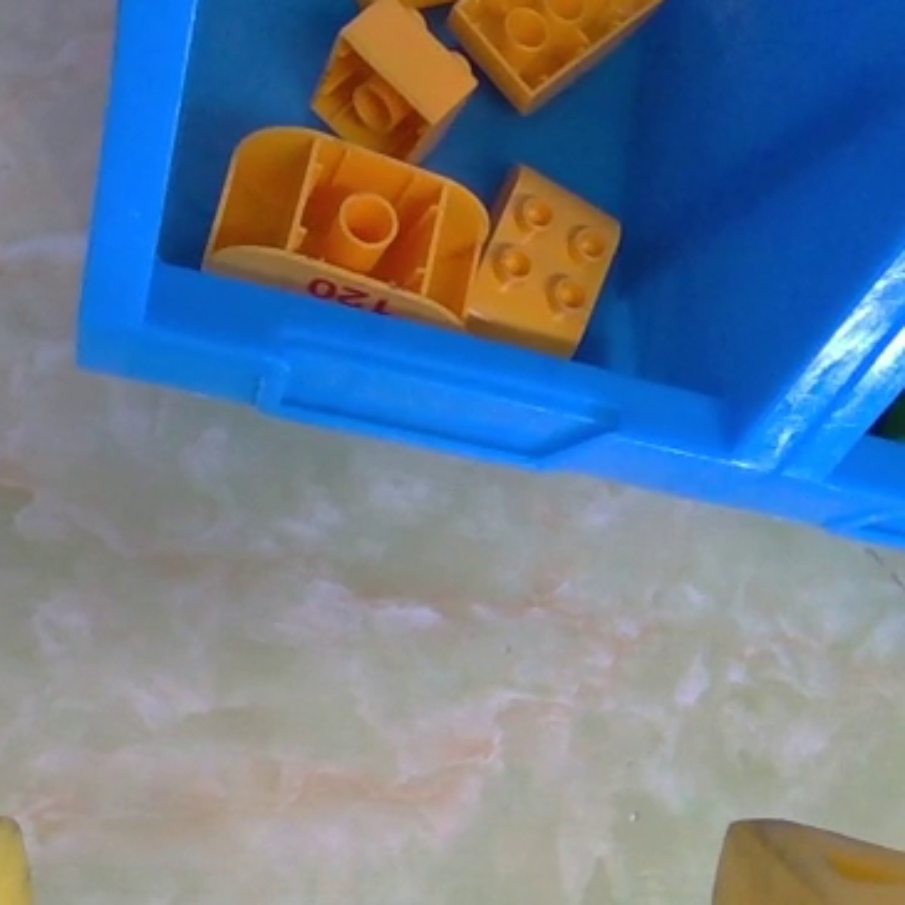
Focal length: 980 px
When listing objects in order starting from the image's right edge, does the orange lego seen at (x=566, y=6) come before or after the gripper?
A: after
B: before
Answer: B
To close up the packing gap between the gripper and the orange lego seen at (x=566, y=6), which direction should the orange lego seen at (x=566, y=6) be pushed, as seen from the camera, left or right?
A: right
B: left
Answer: B
